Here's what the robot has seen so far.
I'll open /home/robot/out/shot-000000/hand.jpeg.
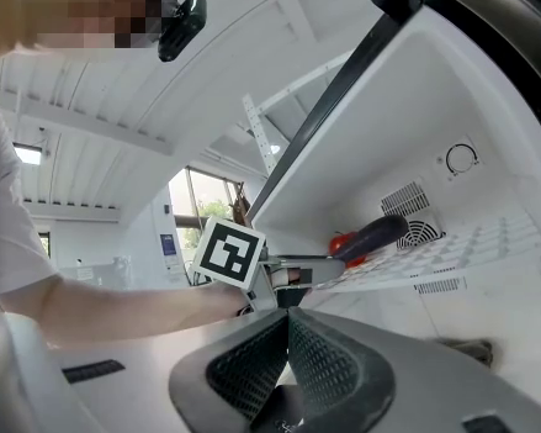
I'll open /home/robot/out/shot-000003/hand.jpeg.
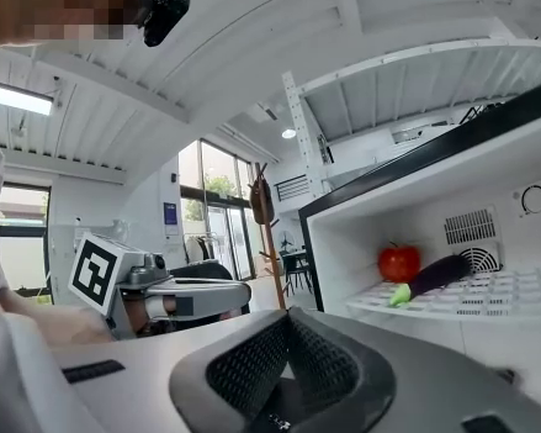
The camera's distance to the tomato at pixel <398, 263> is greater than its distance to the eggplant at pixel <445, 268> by 0.3 ft.
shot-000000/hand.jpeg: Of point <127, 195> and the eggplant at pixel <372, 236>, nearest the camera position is the eggplant at pixel <372, 236>.
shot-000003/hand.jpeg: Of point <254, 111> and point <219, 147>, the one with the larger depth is point <219, 147>.
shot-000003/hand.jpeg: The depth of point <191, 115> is 6.3 ft.
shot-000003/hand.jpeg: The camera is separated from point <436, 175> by 0.4 ft.
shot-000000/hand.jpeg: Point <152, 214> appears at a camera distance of 11.3 ft.
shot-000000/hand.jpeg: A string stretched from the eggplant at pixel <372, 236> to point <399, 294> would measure 0.6 ft.
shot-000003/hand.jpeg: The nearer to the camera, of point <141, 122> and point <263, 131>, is point <141, 122>.
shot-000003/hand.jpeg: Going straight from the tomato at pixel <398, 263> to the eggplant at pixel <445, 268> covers 0.3 ft.
